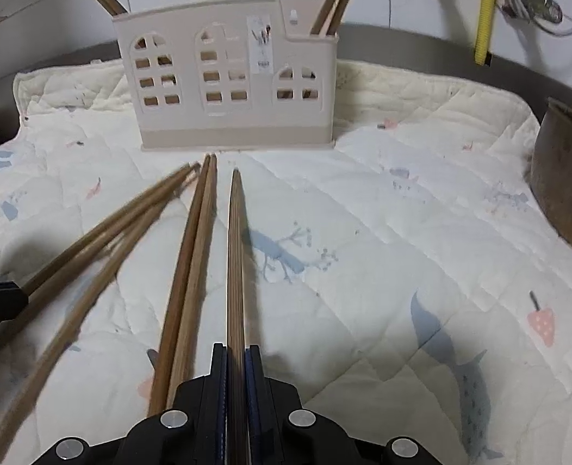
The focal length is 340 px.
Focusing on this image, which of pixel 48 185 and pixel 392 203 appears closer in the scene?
pixel 392 203

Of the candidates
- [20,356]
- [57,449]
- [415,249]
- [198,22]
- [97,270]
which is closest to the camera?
[57,449]

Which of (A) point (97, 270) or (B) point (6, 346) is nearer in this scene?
(B) point (6, 346)

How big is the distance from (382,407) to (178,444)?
0.304 ft

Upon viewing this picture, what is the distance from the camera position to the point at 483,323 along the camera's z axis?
157 mm

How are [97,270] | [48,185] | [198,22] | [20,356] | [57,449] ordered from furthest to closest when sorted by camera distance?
1. [48,185]
2. [198,22]
3. [97,270]
4. [20,356]
5. [57,449]

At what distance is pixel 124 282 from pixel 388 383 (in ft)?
0.495

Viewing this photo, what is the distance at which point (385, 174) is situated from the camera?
0.276 meters

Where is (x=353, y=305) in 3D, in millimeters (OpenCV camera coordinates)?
(35, 37, 168)

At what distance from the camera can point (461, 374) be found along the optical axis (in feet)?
0.441

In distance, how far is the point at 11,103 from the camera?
0.392 metres

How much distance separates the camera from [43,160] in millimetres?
313

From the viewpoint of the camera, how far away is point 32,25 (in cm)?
33.8

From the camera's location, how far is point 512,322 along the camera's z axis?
0.157m

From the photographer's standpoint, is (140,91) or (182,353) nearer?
(182,353)

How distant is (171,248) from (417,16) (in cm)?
39.7

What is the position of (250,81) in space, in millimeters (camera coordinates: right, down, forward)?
(-26, -130, 266)

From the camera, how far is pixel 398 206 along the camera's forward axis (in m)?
0.238

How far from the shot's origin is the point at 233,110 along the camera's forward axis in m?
0.283

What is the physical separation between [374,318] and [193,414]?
0.109 meters

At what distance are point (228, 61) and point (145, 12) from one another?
0.085m

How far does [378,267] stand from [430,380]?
7.4cm

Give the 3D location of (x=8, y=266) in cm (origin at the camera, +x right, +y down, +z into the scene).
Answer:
(-20.1, 2.0, 18.3)
